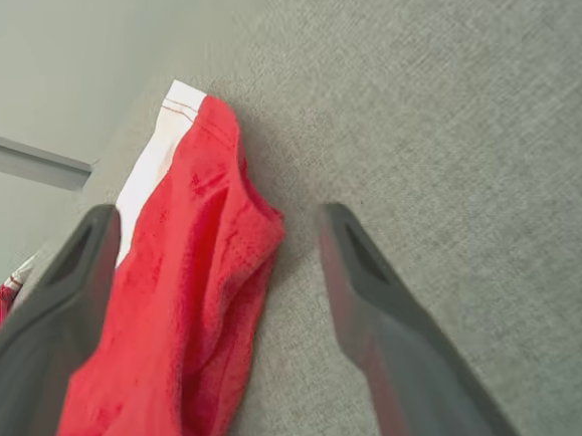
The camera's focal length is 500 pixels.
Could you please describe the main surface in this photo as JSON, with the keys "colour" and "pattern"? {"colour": "grey", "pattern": "finely speckled"}
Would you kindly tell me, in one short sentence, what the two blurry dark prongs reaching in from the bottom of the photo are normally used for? They are normally used for gripping and picking up objects.
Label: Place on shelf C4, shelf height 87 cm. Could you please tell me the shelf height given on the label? 87 cm
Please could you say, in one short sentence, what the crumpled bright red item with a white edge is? It is a piece of cloth.
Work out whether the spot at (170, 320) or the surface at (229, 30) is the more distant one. The surface at (229, 30)
